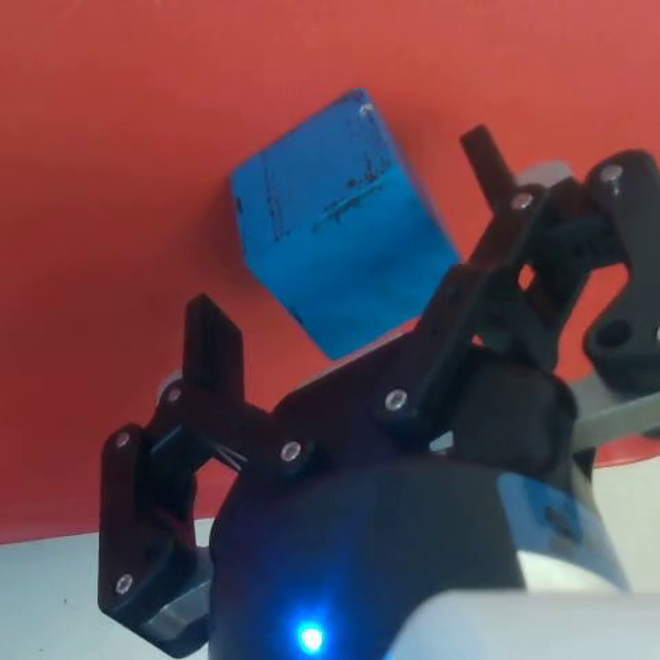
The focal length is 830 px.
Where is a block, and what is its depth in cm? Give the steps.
Position in the image: (343, 241)
Edges: (256, 277), (415, 185)
Size in pixels = √((415 − 256)² + (277 − 185)²) = 184 px
Physical size ≈ 4.8 cm
Depth = focal length × physical size ÷ size in pixels = 830 × 4.8 ÷ 184 = 21.7 cm
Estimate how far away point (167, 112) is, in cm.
24.9
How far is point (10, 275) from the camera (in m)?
0.284
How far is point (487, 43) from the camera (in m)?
0.243
